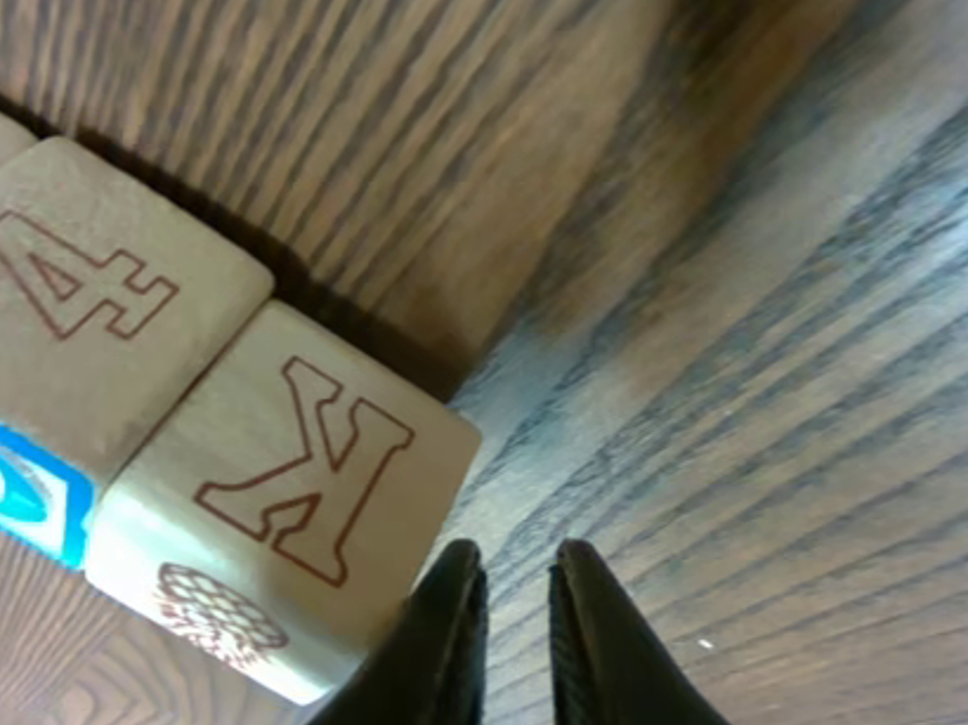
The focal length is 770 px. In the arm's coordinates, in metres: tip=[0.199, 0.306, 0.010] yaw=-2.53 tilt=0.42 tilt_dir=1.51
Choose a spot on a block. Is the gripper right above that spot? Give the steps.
Block: at (275, 506)
Where the gripper would land: (546, 463)
Offset right in the picture: about -0.024 m
Offset up in the picture: about 0.020 m, after correcting for the viewing angle (in raw pixels, the point is below the landing spot)
Picture right, in the arm's axes = (cos(yaw), sin(yaw)) = (cos(-2.53), sin(-2.53)) = (-0.819, -0.574)
Picture up, in the arm's axes = (-sin(yaw), cos(yaw)) = (0.574, -0.819)
Move = offset right * picture right + offset up * picture up = -0.024 * (-0.819, -0.574) + 0.020 * (0.574, -0.819) = (0.031, -0.003) m
New position = tip + move = (0.199, 0.306) + (0.031, -0.003) = (0.230, 0.303) m
Distance to move = sqrt(0.031^2 + (-0.003)^2) = 0.031 m
Lined up (within 0.02 m)? 0.031 >= 0.02, so no
